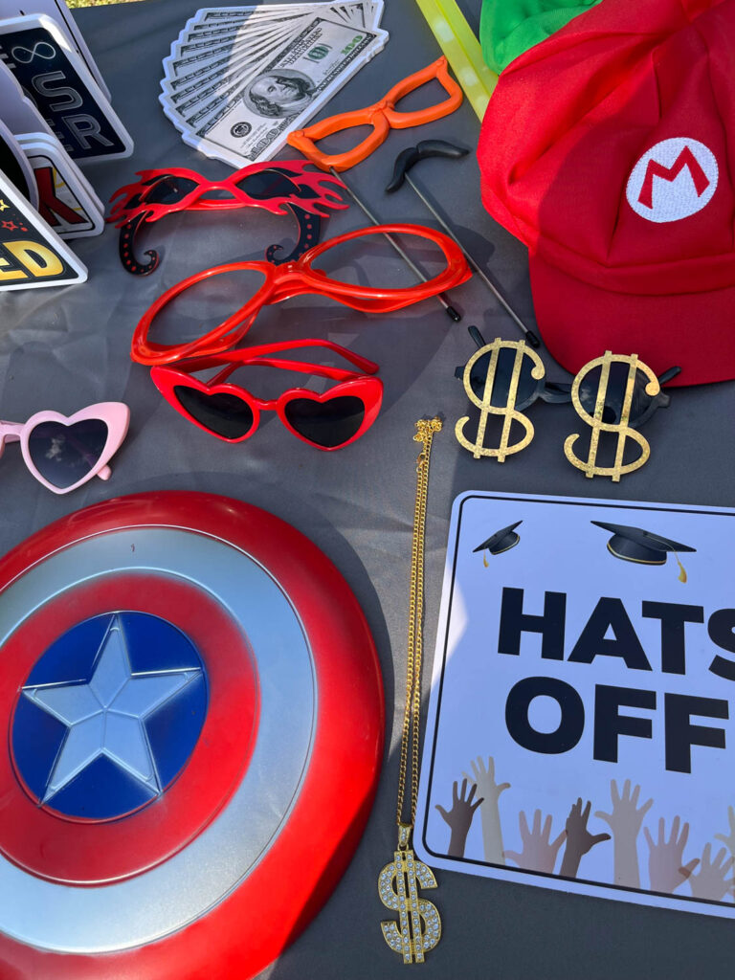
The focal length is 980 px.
viewer distance to the gold dollar sign sunglasses seen at 588,393:
0.62 metres
distance from camera to the orange eyeglasses:
0.80 metres
more remote of the red heart-shaped sunglasses seen at 290,406 and the gold chain necklace:
The red heart-shaped sunglasses
the red oversized sunglasses seen at 298,286 camera range:
0.71 metres
